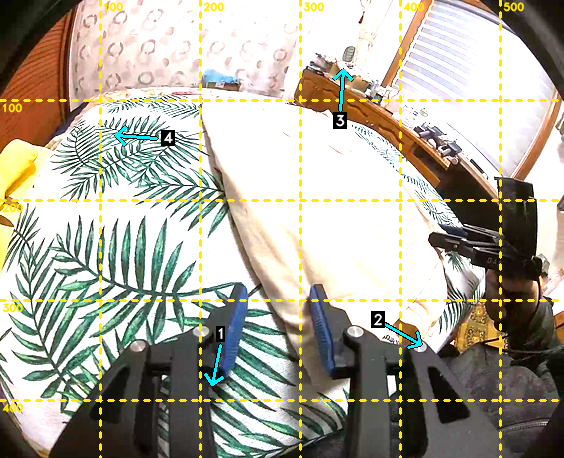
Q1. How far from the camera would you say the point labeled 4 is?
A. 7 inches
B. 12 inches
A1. A

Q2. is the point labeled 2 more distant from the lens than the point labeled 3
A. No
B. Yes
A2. A

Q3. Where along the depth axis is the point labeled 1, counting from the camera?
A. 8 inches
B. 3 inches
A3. B

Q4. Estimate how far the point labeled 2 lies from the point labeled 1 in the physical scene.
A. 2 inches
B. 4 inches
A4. B

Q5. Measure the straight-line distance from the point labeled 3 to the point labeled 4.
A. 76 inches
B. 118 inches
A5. A

